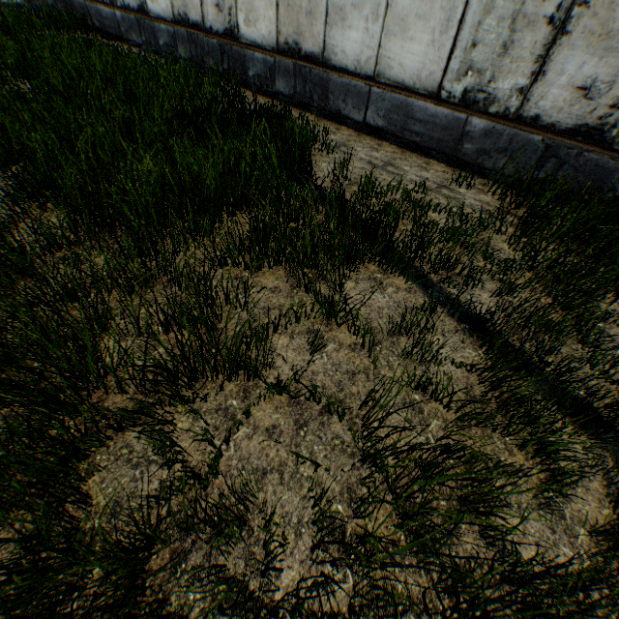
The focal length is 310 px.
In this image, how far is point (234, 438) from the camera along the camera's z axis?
2145 mm

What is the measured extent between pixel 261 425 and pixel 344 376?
0.76 metres

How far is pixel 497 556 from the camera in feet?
5.81

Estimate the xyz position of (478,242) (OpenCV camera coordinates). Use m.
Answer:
(2.15, -0.86, 3.94)

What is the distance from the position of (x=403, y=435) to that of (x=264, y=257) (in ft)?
6.60

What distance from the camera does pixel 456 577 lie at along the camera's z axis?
1.57 meters

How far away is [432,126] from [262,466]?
226 inches

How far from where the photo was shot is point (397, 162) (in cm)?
539

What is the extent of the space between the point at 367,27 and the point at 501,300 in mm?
5053

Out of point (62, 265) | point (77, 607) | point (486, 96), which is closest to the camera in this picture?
point (77, 607)

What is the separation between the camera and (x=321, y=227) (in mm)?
3703

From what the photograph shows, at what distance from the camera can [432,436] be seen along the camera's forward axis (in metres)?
2.25

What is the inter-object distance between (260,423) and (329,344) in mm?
884

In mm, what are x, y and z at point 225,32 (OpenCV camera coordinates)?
(-1899, -6288, 7023)

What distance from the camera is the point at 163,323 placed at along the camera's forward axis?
256 cm

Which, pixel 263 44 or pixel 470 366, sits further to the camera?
pixel 263 44

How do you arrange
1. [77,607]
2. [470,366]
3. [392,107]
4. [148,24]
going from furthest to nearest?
[148,24]
[392,107]
[470,366]
[77,607]

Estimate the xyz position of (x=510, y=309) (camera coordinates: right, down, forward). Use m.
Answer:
(2.06, 0.00, 3.18)

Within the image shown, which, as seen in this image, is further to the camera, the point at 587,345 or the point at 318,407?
the point at 587,345

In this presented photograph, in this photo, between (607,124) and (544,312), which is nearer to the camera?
(544,312)

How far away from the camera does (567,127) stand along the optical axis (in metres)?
4.19

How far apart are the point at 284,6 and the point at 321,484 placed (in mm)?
7863

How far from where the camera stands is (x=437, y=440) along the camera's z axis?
2.18m
